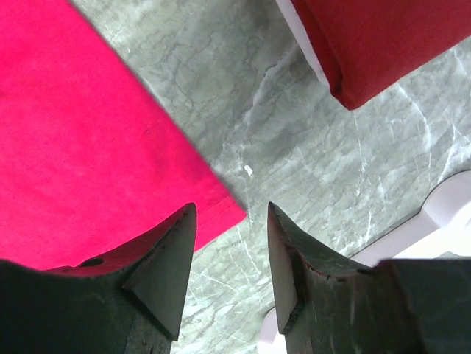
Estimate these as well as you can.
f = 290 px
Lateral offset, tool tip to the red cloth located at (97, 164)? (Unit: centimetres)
left by 7.0
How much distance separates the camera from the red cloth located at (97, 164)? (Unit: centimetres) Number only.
15.0
